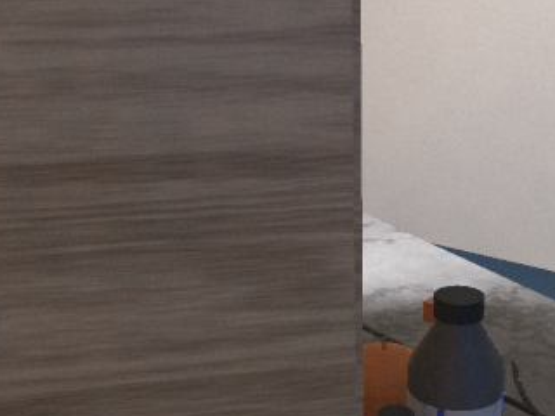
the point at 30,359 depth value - 12.7 inches
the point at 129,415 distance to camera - 13.1 inches
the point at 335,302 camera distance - 12.9 inches
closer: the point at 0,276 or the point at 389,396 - The point at 0,276
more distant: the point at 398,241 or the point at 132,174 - The point at 398,241
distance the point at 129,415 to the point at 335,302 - 4.0 inches
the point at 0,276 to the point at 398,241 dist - 29.6 inches
